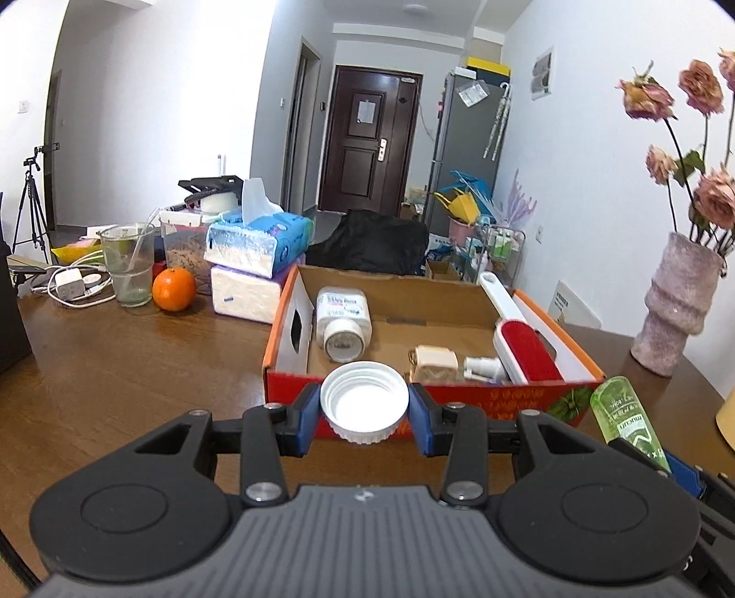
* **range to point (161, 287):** 39.9 centimeters
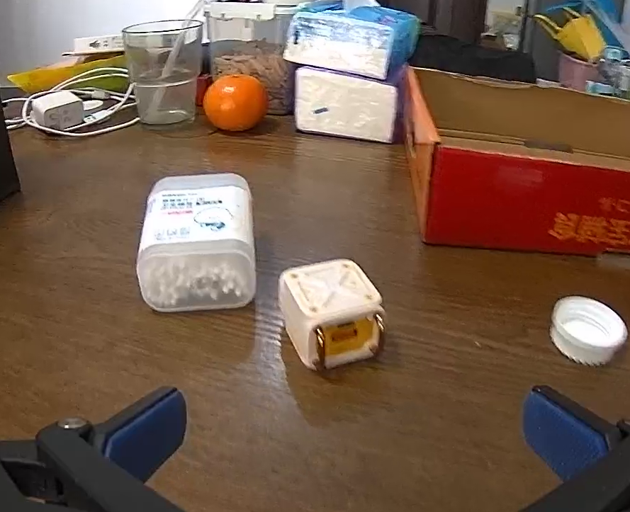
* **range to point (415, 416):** 22.7 centimeters
